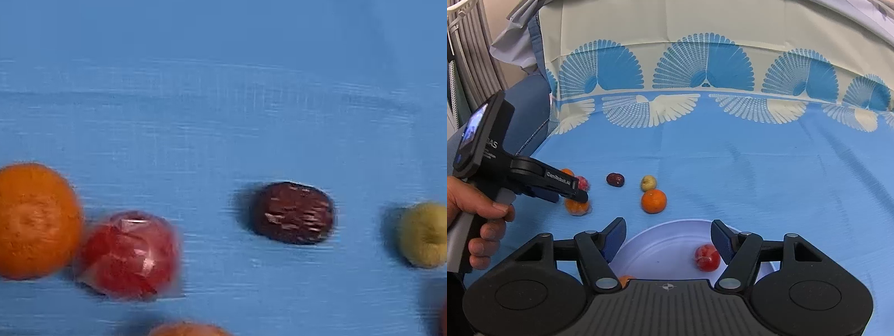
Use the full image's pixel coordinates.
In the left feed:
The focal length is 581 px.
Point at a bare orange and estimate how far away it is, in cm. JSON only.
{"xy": [25, 232], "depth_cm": 17.2}
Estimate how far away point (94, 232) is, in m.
0.182
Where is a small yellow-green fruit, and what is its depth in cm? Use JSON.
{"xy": [427, 234], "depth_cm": 21.3}
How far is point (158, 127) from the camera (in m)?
0.228
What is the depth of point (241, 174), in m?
0.225
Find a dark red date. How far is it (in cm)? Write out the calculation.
Pixel: (294, 213)
Edge pixels: (247, 206), (335, 220)
Size in pixels = √((335 - 247)² + (220 - 206)²) = 89 px
True size ≈ 3.3 cm
Distance = focal length · true size / size in pixels = 581 · 3.3 / 89 = 21.5 cm
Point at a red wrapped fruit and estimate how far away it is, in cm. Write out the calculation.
Pixel: (131, 253)
Edge pixels: (81, 246), (179, 264)
Size in pixels = √((179 - 81)² + (264 - 246)²) = 100 px
True size ≈ 3.1 cm
Distance = focal length · true size / size in pixels = 581 · 3.1 / 100 = 18.0 cm
